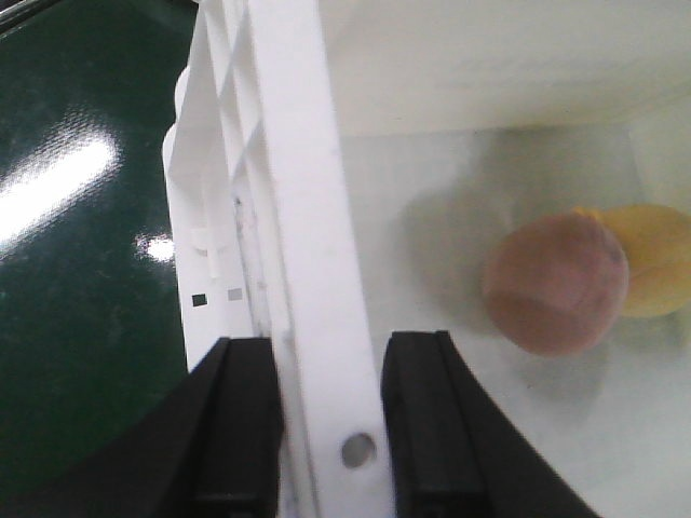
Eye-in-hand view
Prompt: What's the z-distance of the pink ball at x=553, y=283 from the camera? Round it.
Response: approximately 28 cm

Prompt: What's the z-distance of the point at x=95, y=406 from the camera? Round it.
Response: approximately 36 cm

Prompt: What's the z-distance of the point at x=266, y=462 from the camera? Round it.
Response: approximately 8 cm

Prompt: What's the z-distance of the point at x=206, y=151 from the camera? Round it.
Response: approximately 26 cm

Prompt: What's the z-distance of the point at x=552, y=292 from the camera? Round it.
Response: approximately 28 cm

